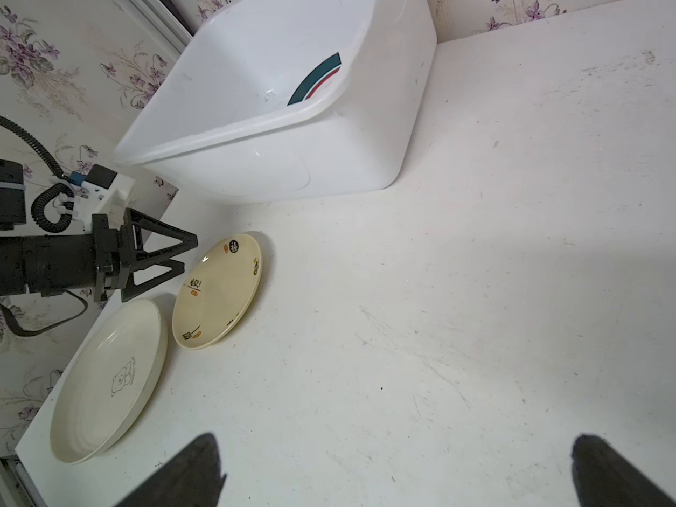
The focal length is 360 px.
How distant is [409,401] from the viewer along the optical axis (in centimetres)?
29.5

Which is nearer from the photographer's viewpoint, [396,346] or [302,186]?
[396,346]

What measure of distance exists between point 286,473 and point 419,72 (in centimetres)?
42.9

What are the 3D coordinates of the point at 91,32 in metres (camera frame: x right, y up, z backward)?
(-0.431, 0.368, -0.711)

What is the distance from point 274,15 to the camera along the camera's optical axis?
24.13 inches

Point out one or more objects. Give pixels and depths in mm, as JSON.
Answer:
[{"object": "bear drawing", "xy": [124, 376], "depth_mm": 550}]

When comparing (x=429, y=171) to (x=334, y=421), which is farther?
(x=429, y=171)

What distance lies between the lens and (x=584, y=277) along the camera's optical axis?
0.840 ft

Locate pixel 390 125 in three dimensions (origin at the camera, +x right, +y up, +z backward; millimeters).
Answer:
(59, 129, -385)

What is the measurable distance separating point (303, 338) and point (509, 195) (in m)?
0.248

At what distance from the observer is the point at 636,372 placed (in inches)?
8.37

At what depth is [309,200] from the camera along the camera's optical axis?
1.656 ft

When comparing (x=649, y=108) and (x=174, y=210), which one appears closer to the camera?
(x=649, y=108)

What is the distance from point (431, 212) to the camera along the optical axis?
37.2 centimetres

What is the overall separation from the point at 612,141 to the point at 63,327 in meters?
0.866

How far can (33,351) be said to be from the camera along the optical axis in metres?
0.693

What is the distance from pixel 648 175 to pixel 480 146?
158mm

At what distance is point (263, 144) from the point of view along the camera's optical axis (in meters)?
0.400
